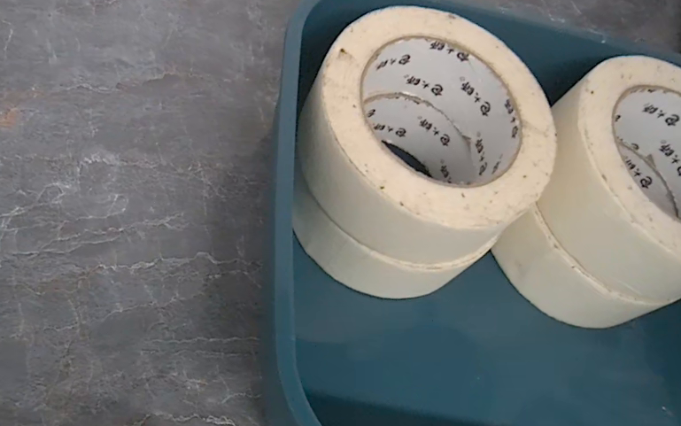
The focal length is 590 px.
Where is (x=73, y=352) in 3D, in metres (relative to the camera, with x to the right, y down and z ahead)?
(-0.125, 0.060, 0.255)

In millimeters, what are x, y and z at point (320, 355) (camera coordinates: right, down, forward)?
(-11, 69, 307)

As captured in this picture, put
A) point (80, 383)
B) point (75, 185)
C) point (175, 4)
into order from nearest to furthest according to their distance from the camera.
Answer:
1. point (80, 383)
2. point (75, 185)
3. point (175, 4)

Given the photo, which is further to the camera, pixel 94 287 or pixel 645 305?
pixel 645 305

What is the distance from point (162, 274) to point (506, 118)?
18.2 centimetres

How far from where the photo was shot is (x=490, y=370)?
345 millimetres

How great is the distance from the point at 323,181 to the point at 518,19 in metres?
0.147

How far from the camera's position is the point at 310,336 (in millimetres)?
310

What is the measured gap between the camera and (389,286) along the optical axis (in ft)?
1.073

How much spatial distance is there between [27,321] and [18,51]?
0.509 feet

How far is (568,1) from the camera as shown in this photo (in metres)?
0.543

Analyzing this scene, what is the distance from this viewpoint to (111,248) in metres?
0.289

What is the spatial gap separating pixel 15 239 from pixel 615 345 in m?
0.338

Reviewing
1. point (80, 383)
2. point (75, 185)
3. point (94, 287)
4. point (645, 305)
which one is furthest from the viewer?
point (645, 305)

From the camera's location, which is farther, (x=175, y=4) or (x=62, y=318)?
(x=175, y=4)

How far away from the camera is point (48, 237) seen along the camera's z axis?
0.908 feet

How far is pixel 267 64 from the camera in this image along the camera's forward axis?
392 mm

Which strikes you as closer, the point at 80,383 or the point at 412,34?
the point at 80,383

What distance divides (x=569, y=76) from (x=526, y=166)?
110 millimetres

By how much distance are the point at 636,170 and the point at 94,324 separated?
32.5 cm

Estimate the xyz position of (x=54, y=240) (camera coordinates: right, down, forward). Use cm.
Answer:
(-14.3, 1.1, 27.8)

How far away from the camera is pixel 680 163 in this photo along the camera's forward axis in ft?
1.322

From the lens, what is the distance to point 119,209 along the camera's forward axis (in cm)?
30.2
